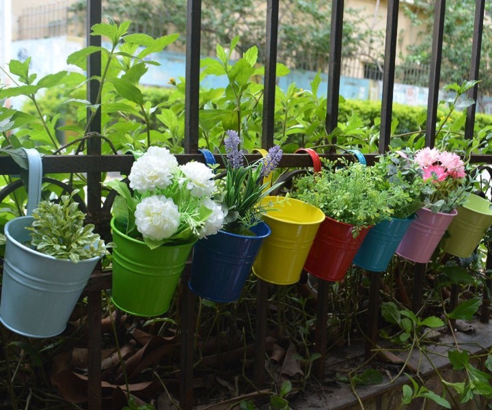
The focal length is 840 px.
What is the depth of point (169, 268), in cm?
102.8
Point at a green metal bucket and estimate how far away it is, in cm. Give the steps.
Pixel: (145, 274)
Edges: (141, 241), (149, 316)
Span in the image = sqrt((149 - 141)**2 + (316 - 241)**2) = 75 px
True span ~ 9.1 cm
Distance = focal length * true span / span in the image = 840 * 9.1 / 75 = 101.9 cm
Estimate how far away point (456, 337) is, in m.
1.653
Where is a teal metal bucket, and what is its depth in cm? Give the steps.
Pixel: (381, 244)
Edges: (361, 267), (414, 216)
Span in the image = sqrt((414 - 361)**2 + (267 - 216)**2) = 74 px
True span ~ 11.1 cm
Distance = focal length * true span / span in the image = 840 * 11.1 / 74 = 126.0 cm
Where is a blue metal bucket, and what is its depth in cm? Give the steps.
Pixel: (225, 264)
Edges: (197, 294), (263, 222)
Span in the image = sqrt((263 - 197)**2 + (294 - 222)**2) = 98 px
True span ~ 12.6 cm
Distance = focal length * true span / span in the image = 840 * 12.6 / 98 = 108.0 cm
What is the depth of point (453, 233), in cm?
150.1
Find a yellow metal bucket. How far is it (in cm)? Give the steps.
Pixel: (286, 239)
Edges: (274, 283), (298, 199)
Span in the image = sqrt((298 - 274)**2 + (283 - 199)**2) = 87 px
True span ~ 11.9 cm
Distance = focal length * true span / span in the image = 840 * 11.9 / 87 = 114.9 cm
